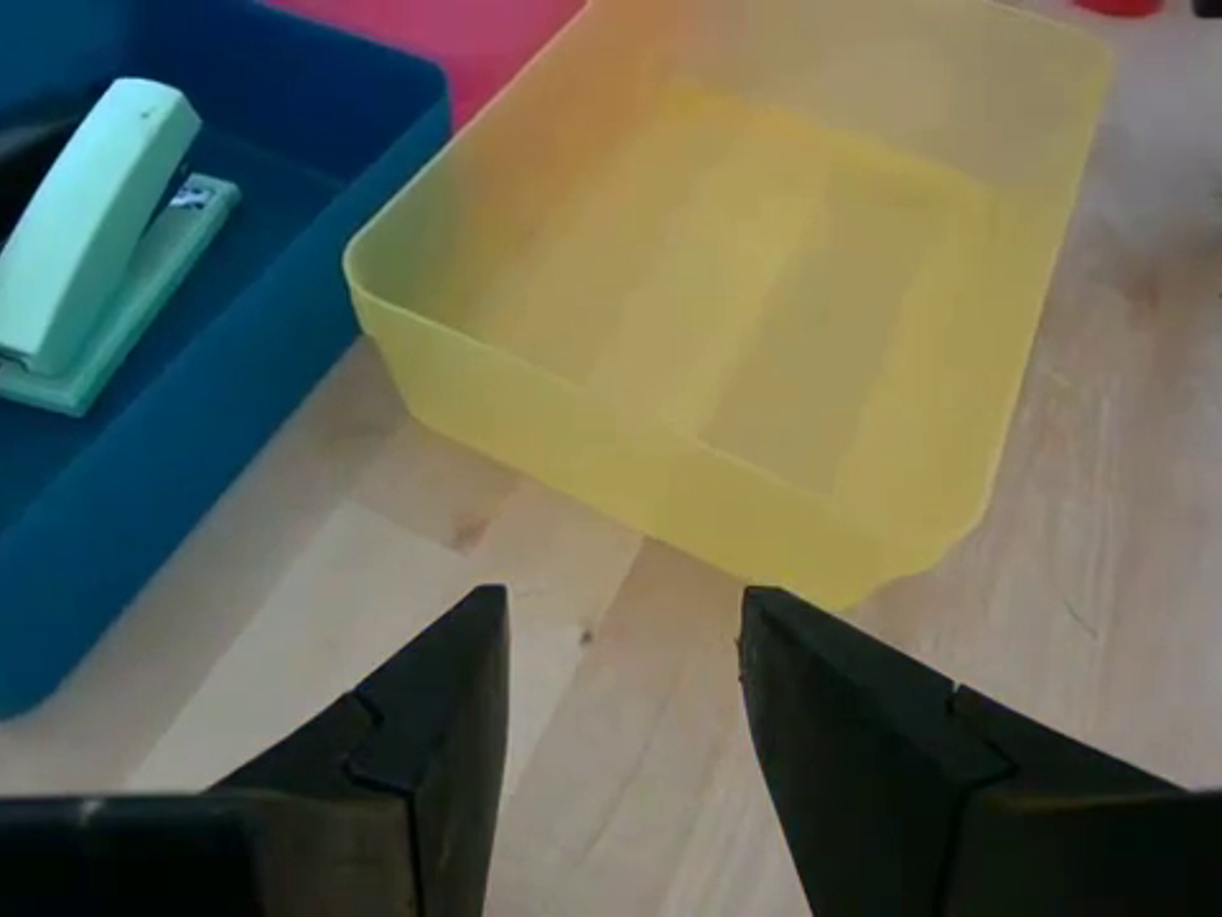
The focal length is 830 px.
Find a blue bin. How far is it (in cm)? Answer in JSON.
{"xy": [54, 546], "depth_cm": 20.2}
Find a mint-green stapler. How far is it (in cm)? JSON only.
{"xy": [90, 243], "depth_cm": 26.6}
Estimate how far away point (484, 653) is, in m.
0.09
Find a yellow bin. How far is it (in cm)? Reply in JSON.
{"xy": [739, 334], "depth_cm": 31.0}
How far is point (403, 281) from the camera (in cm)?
27.1
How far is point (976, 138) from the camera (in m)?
0.34
